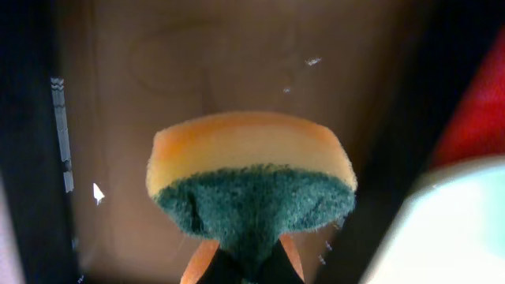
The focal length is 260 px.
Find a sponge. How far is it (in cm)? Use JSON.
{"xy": [251, 181], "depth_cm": 6.4}
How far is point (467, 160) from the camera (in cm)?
15.5
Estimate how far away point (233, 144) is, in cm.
6.7
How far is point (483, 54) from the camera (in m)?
0.096
